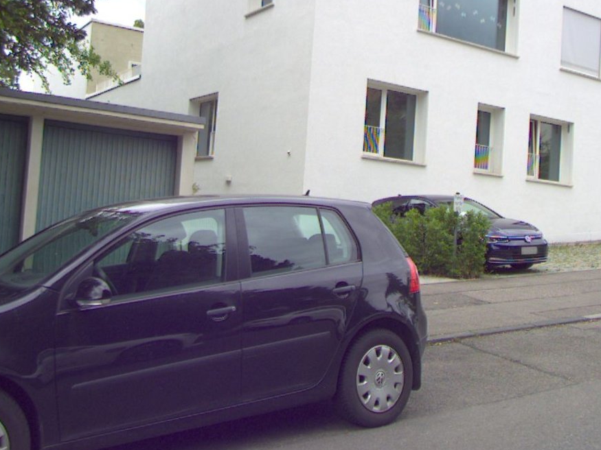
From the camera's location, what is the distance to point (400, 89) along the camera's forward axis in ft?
57.9

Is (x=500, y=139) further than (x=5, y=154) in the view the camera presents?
Yes

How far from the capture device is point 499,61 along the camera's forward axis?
19.5 meters

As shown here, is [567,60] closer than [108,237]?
No

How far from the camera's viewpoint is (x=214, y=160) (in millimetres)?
19476

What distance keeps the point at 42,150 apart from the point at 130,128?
1.48m

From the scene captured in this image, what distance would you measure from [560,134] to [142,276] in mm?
19230

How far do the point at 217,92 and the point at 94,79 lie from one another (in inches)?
564

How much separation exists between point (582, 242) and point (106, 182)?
14073 millimetres

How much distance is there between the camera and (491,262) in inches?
551

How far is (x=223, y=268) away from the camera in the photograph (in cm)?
399

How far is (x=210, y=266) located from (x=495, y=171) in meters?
16.8

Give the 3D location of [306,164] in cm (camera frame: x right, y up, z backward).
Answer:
(12, 137, -1597)

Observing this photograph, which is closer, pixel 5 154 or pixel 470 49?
pixel 5 154

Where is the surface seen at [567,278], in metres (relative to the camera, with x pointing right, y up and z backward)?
(4.39, -0.84, -11.73)

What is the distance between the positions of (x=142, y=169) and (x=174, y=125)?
0.89 m

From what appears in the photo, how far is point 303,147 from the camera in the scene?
1587 centimetres

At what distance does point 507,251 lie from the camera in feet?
41.8

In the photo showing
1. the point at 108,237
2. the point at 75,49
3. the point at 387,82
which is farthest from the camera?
the point at 387,82

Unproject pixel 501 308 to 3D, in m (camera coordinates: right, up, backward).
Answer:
(2.48, -0.98, -8.74)

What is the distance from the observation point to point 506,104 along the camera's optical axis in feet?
64.6

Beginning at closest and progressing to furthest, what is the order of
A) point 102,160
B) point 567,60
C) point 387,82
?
point 102,160 < point 387,82 < point 567,60

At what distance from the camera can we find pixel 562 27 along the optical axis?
2117 centimetres
